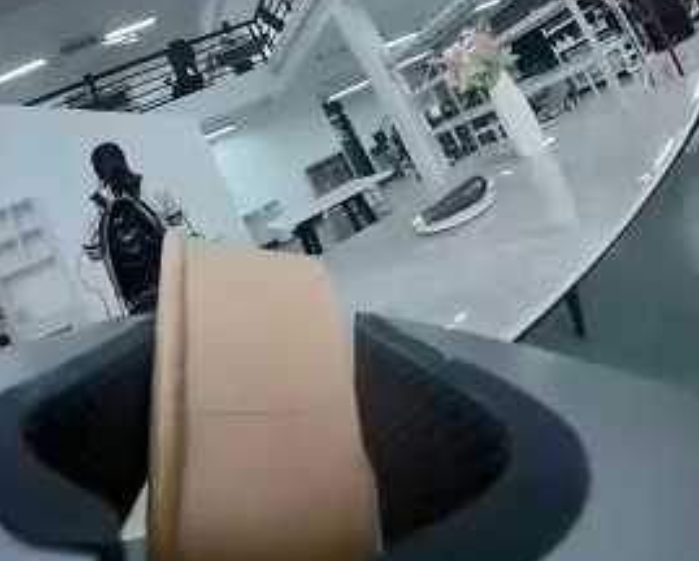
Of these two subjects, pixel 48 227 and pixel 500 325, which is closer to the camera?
pixel 500 325

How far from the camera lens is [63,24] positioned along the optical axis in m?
4.982

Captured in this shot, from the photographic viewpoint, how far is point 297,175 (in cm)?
640.8

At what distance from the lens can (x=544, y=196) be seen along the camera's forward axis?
59.8 cm

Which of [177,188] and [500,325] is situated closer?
[500,325]

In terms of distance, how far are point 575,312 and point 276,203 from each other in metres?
5.445

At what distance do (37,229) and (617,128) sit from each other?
422.9cm

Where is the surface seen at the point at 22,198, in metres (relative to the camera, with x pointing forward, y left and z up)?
(2.995, 3.152, 0.556)

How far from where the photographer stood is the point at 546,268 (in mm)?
406

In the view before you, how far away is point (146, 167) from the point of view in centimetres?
351.3

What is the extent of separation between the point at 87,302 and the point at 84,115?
6.306 feet

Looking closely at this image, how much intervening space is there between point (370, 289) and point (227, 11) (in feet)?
29.321

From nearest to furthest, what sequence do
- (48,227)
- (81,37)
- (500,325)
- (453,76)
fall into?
(500,325) → (453,76) → (48,227) → (81,37)

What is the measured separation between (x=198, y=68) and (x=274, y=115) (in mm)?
1543

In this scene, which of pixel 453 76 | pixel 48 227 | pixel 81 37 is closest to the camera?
pixel 453 76

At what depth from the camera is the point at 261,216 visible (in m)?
6.176

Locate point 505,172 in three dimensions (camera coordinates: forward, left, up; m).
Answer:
(0.854, -0.353, 0.219)

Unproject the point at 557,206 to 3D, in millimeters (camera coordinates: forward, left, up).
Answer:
(535, -291, 85)

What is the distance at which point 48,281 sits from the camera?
320.3 centimetres

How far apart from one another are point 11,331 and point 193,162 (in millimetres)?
2510

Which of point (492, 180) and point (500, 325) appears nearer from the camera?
point (500, 325)

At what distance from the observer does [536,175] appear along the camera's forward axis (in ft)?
2.331

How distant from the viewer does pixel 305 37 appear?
4.065 m
